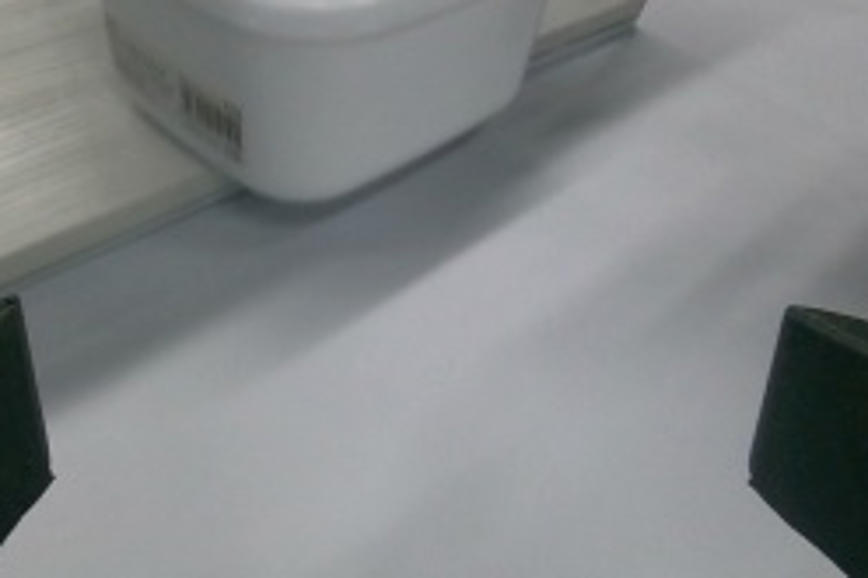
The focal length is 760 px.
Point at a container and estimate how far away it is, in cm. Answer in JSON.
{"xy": [323, 47], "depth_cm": 18.6}
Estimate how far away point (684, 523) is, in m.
0.182
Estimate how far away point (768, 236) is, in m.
0.257
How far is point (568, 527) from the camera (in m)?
0.179
